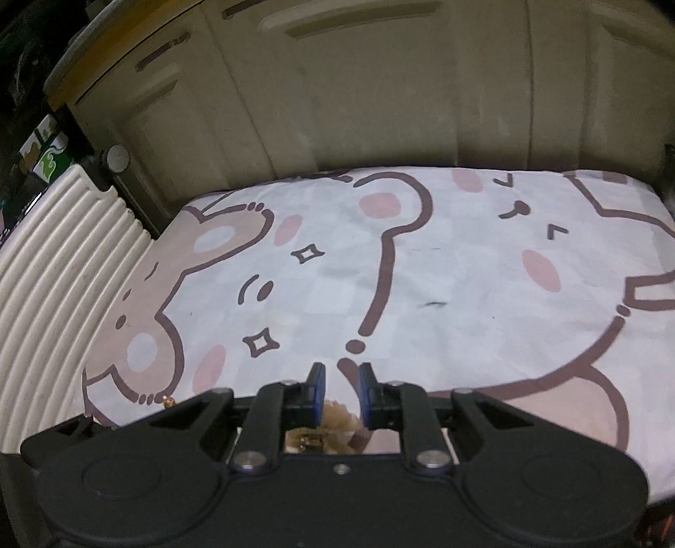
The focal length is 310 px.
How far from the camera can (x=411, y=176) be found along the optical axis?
1.092ft

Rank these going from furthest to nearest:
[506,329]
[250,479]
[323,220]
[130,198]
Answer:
[130,198], [323,220], [506,329], [250,479]

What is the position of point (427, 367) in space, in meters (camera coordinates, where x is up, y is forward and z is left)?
(-0.051, 0.205, -0.058)

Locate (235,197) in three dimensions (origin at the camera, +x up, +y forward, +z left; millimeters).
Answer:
(138, 417, 155)

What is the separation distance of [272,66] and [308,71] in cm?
4.5

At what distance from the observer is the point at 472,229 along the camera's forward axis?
268 mm

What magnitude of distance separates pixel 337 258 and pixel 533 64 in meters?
0.30

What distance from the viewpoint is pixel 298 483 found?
51mm

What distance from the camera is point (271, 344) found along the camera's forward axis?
0.823ft

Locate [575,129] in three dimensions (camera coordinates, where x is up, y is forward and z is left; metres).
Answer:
(0.189, 0.250, -0.268)

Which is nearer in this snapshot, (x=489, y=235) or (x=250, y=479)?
(x=250, y=479)

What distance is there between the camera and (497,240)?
0.25m

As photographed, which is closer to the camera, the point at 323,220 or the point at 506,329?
the point at 506,329

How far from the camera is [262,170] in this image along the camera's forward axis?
0.42 m

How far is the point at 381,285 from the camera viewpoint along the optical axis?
257 millimetres

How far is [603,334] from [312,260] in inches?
10.43

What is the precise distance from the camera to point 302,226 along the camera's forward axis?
1.092 ft

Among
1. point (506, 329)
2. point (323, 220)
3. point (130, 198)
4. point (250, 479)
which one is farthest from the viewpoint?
point (130, 198)

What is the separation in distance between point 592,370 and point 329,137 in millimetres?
371

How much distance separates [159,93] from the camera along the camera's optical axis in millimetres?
329

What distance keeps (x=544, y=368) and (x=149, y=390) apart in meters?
0.34

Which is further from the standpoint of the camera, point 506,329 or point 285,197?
point 285,197

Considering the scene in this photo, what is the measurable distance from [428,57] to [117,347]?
0.49m
